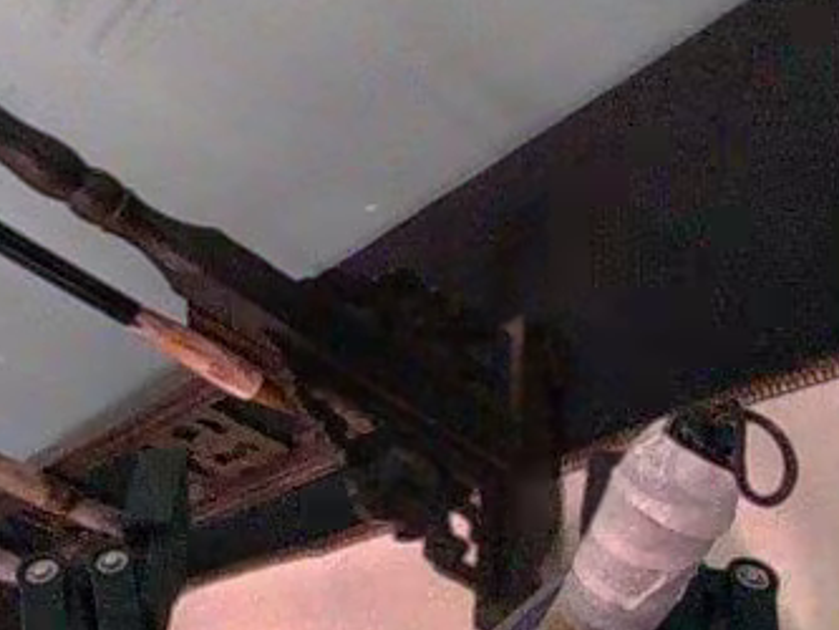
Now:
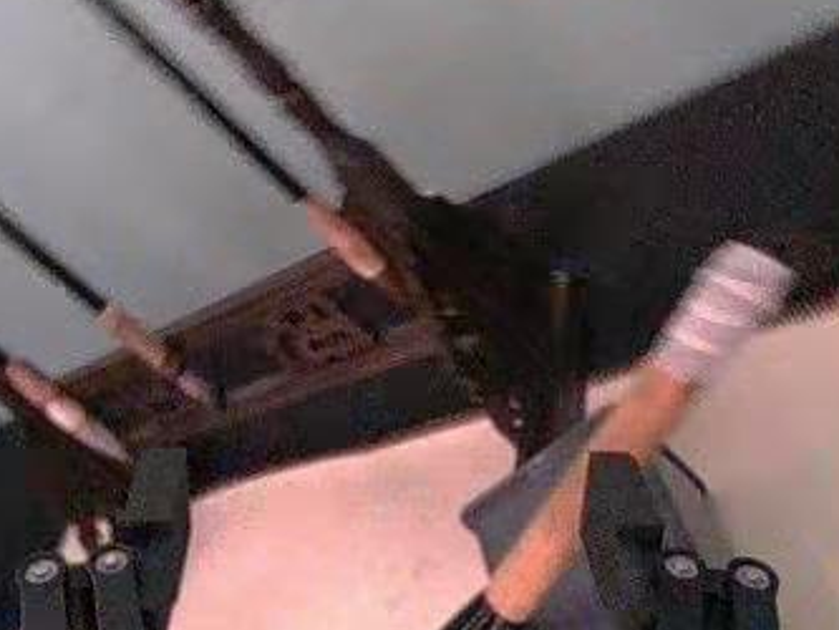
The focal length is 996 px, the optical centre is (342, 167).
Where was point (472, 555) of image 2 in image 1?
out of view
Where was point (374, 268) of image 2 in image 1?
[247, 387]
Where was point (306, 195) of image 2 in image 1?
[141, 310]
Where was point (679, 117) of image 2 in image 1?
[643, 90]
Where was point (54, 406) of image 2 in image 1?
out of view
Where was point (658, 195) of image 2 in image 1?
[628, 197]
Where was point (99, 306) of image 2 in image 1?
out of view
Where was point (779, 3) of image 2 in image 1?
out of view
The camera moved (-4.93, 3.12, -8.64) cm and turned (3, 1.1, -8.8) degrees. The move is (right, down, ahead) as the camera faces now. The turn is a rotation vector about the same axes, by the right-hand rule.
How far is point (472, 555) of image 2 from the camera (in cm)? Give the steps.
In image 1: out of view, so can't triangulate
Depth ~ 36.1 cm
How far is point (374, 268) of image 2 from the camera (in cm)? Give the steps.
In image 1: (247, 387)
Lens distortion: small
Without the rotation = (247, 387) rotated by (-3, -1.1, 8.8) degrees = (189, 424)
Parallax in x = 189 - 374 = -185 px
Pixels from centre = 189 - 342 = -153 px
Depth = (focal length * move right - pixels from centre * move ahead) / parallax = (996 * (-4.93) - (-153) * (-8.64)) / (-185) = (-4910.28 - 1321.92) / (-185) = -6232.2 / (-185) = 33.7 cm
